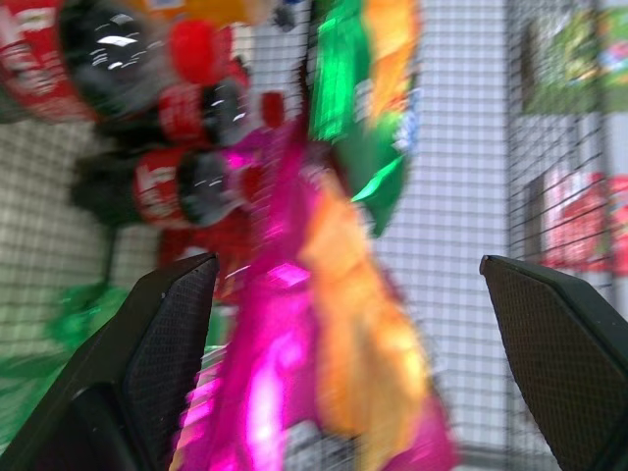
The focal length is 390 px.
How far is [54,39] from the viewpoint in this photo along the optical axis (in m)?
0.171

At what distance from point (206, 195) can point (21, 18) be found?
14.8 centimetres

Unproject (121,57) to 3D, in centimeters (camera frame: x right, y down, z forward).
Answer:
(-9.0, -8.4, 18.2)

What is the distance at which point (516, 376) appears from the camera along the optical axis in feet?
0.285

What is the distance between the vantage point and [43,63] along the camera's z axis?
0.571ft

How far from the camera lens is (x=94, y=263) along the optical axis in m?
0.348

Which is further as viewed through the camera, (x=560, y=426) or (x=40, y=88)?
(x=40, y=88)

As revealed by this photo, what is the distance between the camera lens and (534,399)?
0.079 meters

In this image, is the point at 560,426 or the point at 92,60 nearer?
the point at 560,426

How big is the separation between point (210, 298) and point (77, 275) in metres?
0.296

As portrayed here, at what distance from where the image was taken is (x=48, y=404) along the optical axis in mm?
55

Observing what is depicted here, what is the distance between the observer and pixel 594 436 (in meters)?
0.063

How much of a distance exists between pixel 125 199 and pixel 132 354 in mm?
258

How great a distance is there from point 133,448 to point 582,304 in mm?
80

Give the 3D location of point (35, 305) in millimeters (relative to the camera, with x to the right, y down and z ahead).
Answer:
(-209, 54, 292)

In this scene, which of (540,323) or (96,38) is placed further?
(96,38)

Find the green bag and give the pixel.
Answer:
[343,88]

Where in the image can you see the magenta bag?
(276, 393)

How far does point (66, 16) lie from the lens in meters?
0.171
